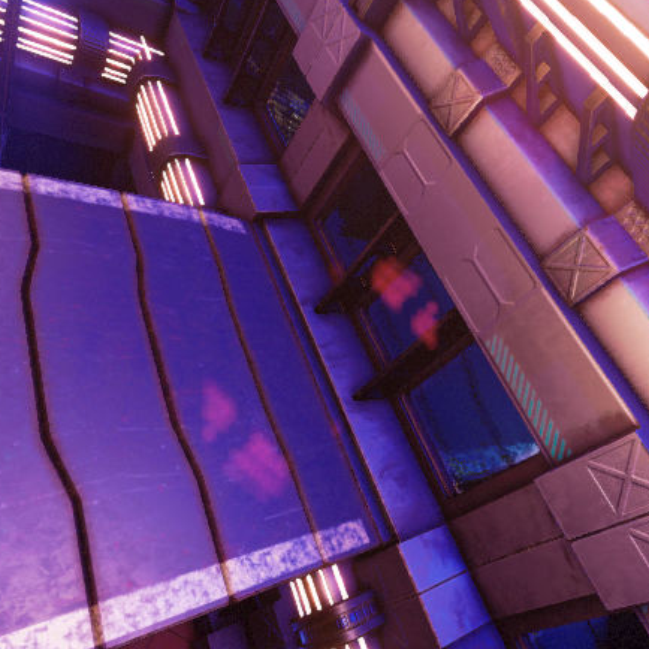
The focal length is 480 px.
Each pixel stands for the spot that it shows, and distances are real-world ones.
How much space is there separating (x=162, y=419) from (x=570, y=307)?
3186 millimetres

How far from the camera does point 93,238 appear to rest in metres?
4.55

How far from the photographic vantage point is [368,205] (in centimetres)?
574

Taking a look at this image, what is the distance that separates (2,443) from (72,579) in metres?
1.00

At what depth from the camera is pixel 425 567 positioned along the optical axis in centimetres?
406

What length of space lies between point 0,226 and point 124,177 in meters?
7.79

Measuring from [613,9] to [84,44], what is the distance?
794cm

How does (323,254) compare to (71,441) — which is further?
(323,254)

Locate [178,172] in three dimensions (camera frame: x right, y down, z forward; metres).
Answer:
(-2.06, -2.13, 7.06)

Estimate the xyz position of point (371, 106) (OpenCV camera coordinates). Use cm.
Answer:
(46, -205, 473)

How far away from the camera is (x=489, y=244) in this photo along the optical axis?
3.68 metres

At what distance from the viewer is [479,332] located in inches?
146

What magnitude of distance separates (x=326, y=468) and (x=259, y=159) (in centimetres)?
449

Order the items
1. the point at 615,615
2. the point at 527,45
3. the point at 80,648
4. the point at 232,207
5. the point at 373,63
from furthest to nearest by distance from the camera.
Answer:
the point at 232,207
the point at 373,63
the point at 615,615
the point at 527,45
the point at 80,648

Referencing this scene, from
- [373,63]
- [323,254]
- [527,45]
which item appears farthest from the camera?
[323,254]

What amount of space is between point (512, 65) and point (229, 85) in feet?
14.8

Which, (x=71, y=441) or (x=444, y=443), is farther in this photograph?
(x=444, y=443)

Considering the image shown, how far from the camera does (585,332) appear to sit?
3.24m

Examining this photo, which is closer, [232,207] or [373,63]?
[373,63]

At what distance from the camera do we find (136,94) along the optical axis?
322 inches

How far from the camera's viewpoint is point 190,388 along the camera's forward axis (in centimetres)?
411

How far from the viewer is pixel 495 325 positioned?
3.60m

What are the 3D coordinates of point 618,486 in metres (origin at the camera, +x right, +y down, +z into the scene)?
(1.77, 0.98, 2.77)
